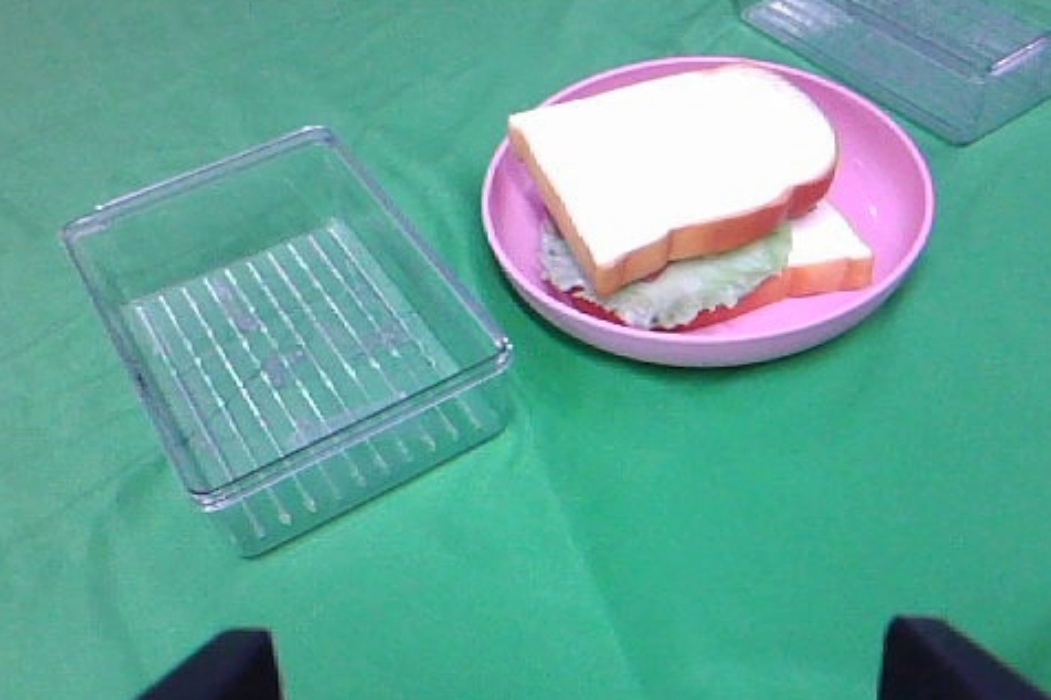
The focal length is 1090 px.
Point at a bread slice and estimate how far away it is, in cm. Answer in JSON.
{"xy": [683, 164], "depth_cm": 49.5}
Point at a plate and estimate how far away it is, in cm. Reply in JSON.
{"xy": [884, 195], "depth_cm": 52.6}
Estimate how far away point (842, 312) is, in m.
0.46
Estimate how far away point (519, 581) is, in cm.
41.4
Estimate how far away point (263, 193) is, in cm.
53.4
